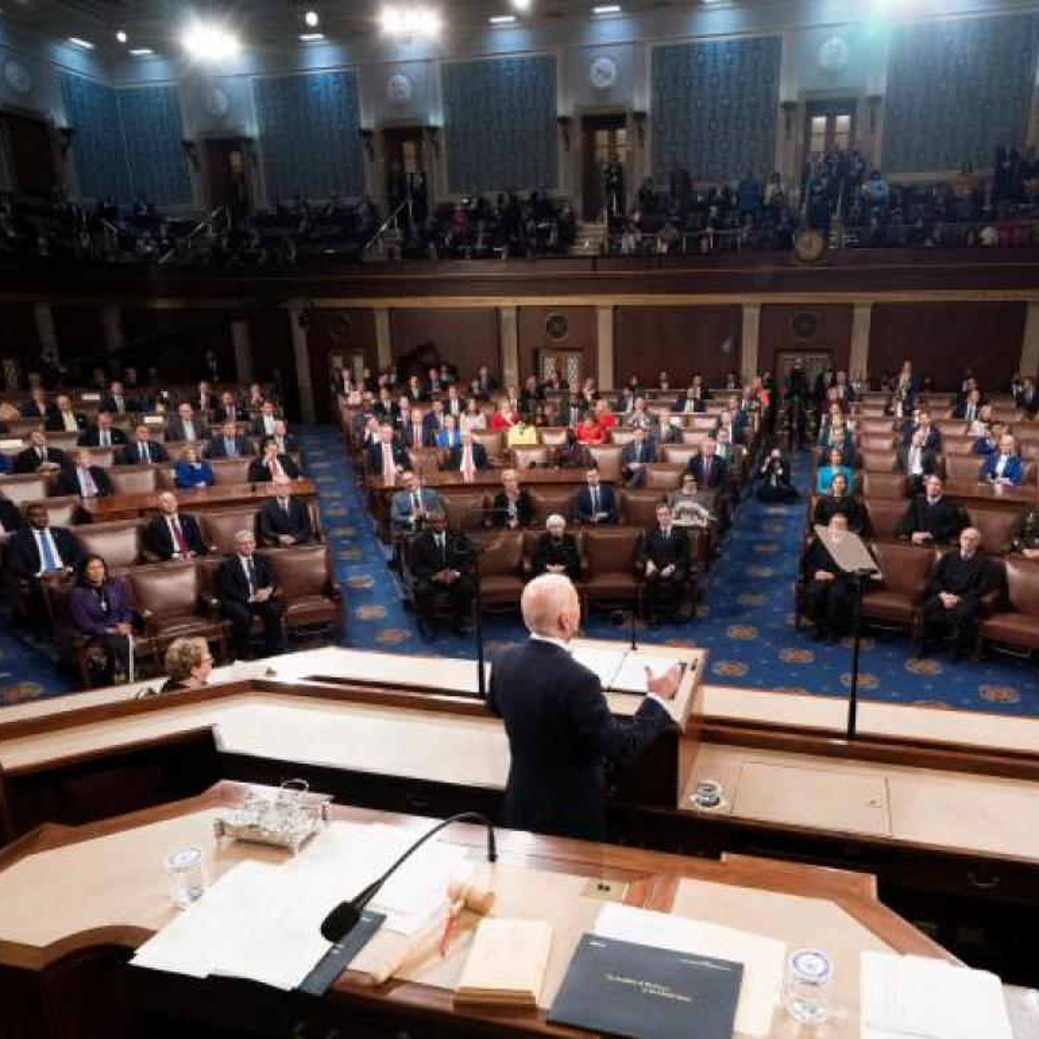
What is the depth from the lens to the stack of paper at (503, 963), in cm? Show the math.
Edges: (463, 962), (548, 962)
Real span parallel to the image plane ≈ 18.2 cm
Span in pixels = 548 - 463 = 85 px
Focal length ≈ 790 px
Distance = focal length * real span / span in pixels = 790 * 18.2 / 85 = 169.2 cm
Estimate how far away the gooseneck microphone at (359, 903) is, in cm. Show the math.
Edges: (322, 919), (495, 831)
Real span parallel to the image plane ≈ 41.4 cm
Span in pixels = sqrt((495 - 322)^2 + (919 - 831)^2) = 194 px
Distance = focal length * real span / span in pixels = 790 * 41.4 / 194 = 168.6 cm
